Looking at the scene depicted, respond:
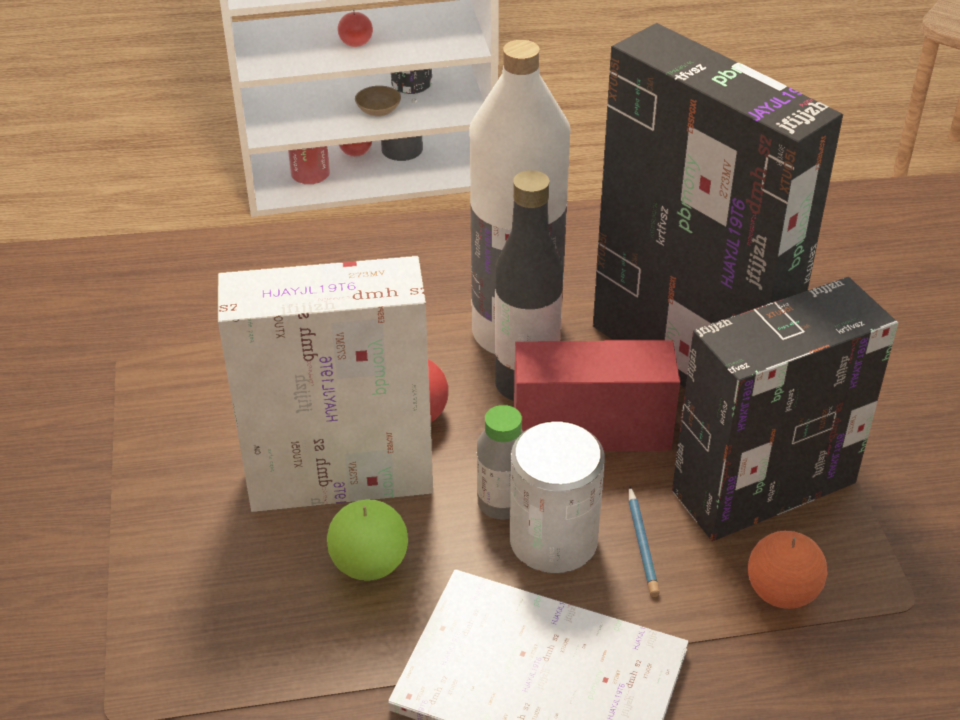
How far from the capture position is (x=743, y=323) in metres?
1.098

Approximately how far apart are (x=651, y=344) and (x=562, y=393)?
0.094 metres

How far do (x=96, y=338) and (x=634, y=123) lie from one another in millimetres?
569

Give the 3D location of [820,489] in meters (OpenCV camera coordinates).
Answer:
(0.293, 0.112, 1.206)

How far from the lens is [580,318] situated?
139.0 cm

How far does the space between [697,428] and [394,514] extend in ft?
0.840

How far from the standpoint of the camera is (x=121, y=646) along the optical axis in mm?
1105

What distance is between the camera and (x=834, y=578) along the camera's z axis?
3.775 feet

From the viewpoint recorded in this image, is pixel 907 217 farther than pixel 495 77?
No

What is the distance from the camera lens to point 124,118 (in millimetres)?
3140

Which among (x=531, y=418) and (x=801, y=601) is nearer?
(x=801, y=601)

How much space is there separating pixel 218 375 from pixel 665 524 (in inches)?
17.63

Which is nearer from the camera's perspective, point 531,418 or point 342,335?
point 342,335

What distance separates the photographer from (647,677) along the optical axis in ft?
3.502

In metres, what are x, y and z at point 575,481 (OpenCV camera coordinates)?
(0.074, 0.094, 1.083)

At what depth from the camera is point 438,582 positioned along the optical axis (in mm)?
1150

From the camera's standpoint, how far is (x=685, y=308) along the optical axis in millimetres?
1258
